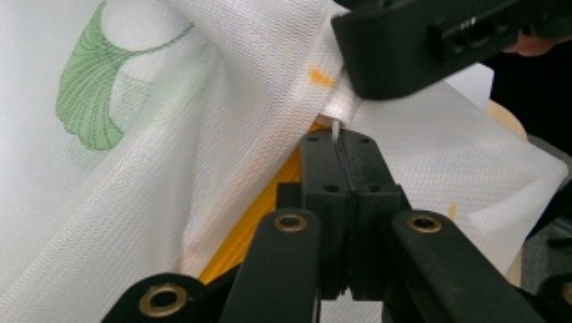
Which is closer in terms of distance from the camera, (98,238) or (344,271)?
(344,271)

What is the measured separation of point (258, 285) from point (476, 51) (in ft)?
0.341

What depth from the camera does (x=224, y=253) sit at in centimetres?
14.0

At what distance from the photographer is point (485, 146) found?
0.178 meters

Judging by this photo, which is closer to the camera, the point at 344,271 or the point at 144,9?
the point at 344,271

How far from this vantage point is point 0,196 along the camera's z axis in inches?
5.69

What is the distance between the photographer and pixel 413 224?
0.074 m

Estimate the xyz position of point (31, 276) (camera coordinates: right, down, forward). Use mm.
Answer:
(-82, 37, 131)

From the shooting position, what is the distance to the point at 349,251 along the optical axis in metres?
0.087

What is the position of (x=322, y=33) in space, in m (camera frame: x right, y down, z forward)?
(0.012, -0.042, 0.129)

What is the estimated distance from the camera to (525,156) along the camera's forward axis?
0.180 m

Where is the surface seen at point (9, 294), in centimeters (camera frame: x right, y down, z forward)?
(-8.7, 4.2, 12.8)

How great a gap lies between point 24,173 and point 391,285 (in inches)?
5.54

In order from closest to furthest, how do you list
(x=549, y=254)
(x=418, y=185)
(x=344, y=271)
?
(x=344, y=271) < (x=418, y=185) < (x=549, y=254)

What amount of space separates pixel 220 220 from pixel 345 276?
63 millimetres

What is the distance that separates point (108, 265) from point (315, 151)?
84mm

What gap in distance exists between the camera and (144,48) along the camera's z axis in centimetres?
19.7

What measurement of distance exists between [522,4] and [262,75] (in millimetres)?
78

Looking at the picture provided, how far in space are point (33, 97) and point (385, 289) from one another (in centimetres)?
16.3

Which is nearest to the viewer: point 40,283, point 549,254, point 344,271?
point 344,271

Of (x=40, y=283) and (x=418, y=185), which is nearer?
(x=40, y=283)

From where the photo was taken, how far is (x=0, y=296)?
0.127 m

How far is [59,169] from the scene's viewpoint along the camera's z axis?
15.5 cm
